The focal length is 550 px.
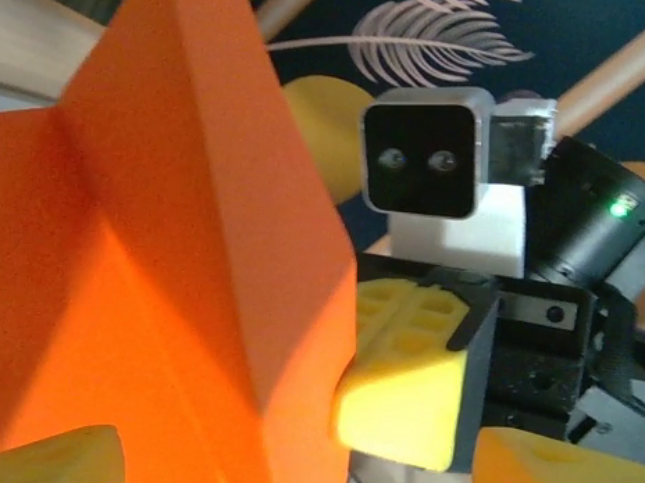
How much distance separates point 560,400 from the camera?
0.187m

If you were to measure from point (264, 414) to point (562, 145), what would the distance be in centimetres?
21.0

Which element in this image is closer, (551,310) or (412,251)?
(551,310)

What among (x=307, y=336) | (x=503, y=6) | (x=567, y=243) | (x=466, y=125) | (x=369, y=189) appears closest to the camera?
(x=307, y=336)

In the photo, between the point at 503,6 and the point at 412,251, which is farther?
the point at 503,6

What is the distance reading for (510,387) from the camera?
0.637 ft

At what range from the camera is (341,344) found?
133 millimetres

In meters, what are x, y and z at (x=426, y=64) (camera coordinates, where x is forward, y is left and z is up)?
(0.711, -0.131, 0.225)

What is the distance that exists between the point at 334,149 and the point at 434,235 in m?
0.537

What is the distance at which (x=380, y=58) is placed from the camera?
2.375ft

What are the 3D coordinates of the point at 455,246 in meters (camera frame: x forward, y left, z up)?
(0.216, -0.051, -0.002)

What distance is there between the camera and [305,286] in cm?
11.6

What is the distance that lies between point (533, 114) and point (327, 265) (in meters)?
0.109

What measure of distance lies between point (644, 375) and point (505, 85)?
1.611 feet

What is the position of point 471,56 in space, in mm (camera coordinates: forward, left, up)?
(697, -184, 230)

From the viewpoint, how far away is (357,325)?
6.33 inches

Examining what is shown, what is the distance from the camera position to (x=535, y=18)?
0.676 metres

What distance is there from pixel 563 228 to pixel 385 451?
0.502 feet

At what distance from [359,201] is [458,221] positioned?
0.526 metres

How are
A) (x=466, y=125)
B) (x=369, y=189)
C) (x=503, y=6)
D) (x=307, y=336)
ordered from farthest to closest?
(x=503, y=6)
(x=369, y=189)
(x=466, y=125)
(x=307, y=336)

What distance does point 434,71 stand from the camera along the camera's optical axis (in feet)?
2.324

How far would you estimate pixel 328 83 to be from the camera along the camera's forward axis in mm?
740

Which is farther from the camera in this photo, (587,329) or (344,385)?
(587,329)
